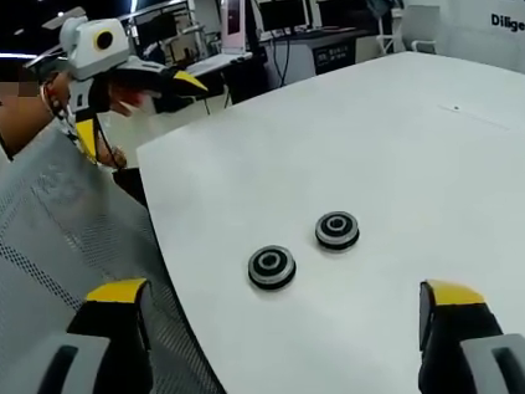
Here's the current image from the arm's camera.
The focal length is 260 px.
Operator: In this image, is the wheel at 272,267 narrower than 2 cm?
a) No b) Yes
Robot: a
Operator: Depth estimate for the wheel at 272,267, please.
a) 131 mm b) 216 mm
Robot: b
